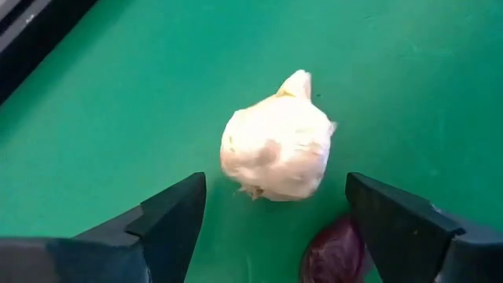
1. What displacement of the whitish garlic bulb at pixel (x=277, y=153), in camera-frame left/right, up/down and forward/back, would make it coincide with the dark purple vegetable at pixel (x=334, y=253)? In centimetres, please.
Right by 2.5 cm, down by 4.1 cm and forward by 1.1 cm.
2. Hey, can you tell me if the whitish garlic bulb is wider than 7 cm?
Nope.
